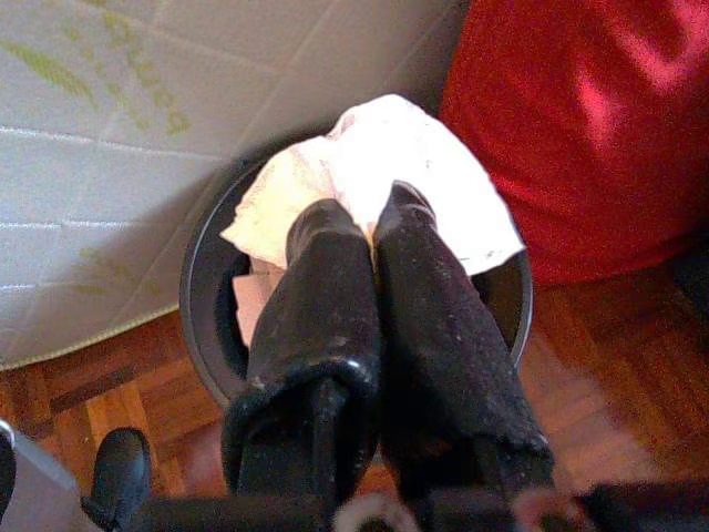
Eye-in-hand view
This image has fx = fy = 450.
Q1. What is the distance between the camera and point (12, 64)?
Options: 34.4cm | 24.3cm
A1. 24.3cm

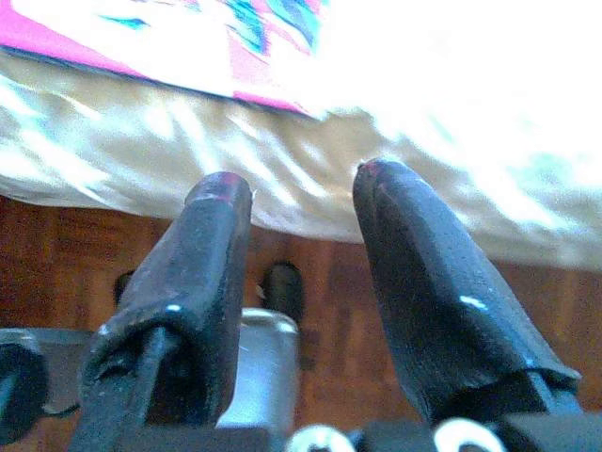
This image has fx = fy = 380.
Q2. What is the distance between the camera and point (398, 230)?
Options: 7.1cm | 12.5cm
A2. 7.1cm

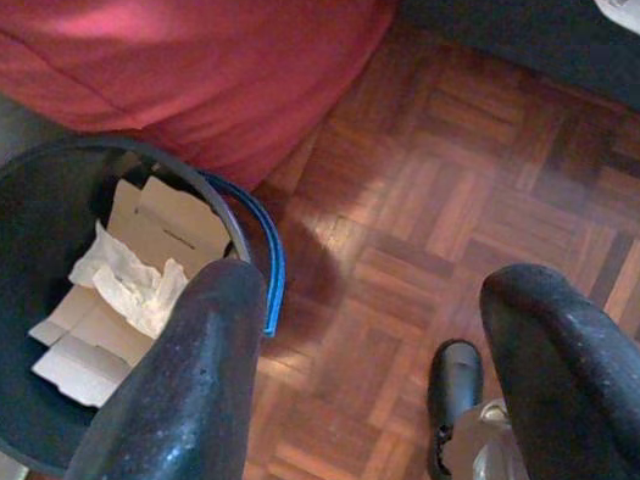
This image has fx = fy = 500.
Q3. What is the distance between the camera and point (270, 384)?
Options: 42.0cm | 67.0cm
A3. 67.0cm

